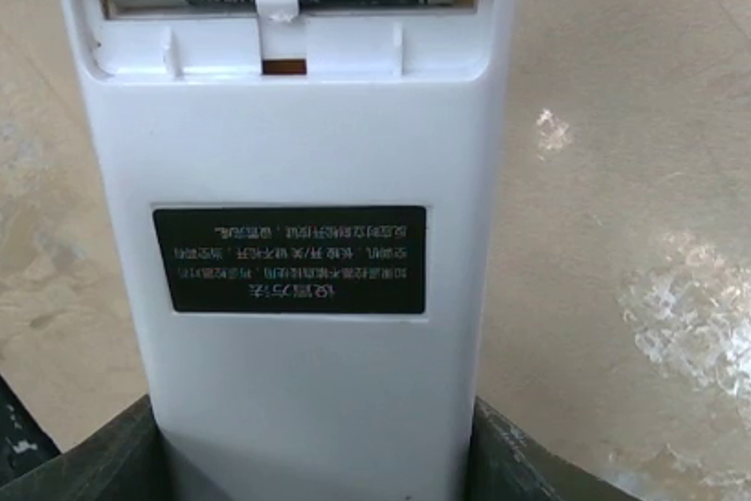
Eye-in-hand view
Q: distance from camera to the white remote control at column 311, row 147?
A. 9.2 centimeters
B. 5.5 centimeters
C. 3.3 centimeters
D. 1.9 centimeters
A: A
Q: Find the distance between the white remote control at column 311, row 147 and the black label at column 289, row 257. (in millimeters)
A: 16 millimeters
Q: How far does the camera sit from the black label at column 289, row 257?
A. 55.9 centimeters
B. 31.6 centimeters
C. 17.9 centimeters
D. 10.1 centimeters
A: D
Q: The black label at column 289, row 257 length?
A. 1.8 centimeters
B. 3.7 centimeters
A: B
